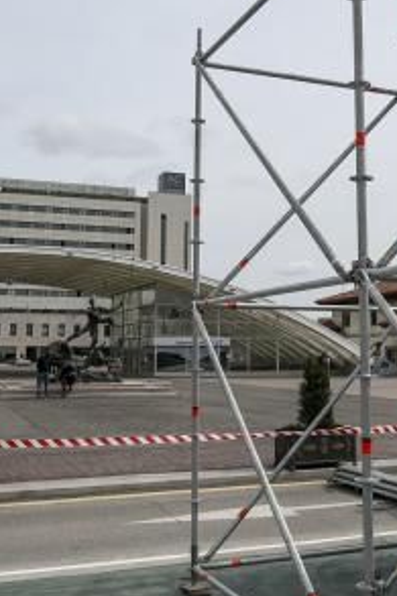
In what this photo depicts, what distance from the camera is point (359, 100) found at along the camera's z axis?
483 cm

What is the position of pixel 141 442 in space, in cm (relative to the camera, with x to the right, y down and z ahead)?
(-87, 225, 1348)

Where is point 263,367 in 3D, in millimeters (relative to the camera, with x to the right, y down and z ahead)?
(5260, 5381, 65997)

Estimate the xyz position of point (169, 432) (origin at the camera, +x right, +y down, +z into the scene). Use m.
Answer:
(-0.62, 3.11, 19.89)

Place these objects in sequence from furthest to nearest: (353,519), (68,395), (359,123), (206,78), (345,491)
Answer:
1. (68,395)
2. (345,491)
3. (353,519)
4. (206,78)
5. (359,123)

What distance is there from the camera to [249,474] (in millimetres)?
13614

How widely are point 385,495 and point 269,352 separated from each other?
5077 cm

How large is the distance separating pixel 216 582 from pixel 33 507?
5.23 metres

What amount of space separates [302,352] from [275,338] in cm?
297

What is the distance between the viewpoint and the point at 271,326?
53762 mm

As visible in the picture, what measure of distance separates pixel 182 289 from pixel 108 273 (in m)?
5.06

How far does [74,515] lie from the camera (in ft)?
36.5

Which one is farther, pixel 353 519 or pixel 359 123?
pixel 353 519

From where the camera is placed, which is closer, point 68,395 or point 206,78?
point 206,78

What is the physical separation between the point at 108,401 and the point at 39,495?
59.8ft

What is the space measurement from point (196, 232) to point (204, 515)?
468 centimetres

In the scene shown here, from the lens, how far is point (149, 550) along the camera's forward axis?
9123 mm

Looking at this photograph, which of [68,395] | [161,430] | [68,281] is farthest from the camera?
[68,281]

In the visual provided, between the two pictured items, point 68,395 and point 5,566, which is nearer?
point 5,566

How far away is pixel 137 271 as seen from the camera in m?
50.1

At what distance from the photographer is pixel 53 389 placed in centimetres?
3690

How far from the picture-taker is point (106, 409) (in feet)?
88.5

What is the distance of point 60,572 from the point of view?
8.32 meters
